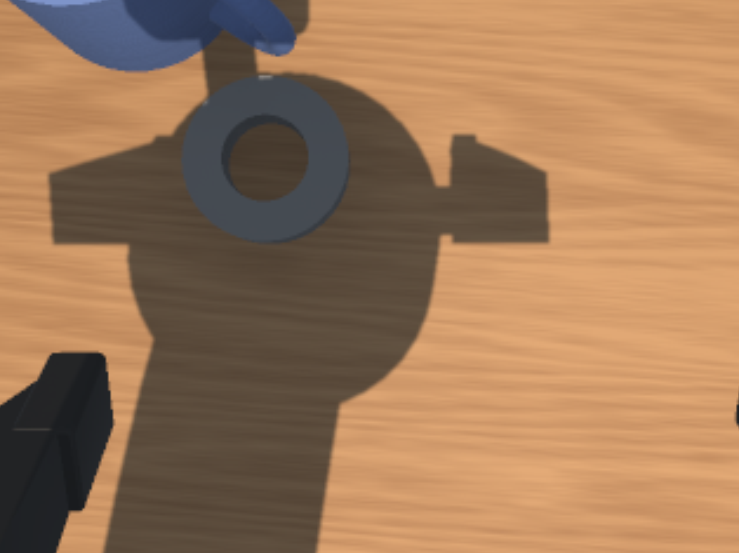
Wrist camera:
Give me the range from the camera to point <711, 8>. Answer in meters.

0.375 m

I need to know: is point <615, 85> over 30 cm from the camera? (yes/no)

yes

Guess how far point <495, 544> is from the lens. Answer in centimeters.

37.2 cm

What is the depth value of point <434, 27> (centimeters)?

37.6 cm

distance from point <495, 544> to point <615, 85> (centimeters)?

17.8 cm

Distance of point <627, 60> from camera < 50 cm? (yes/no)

yes

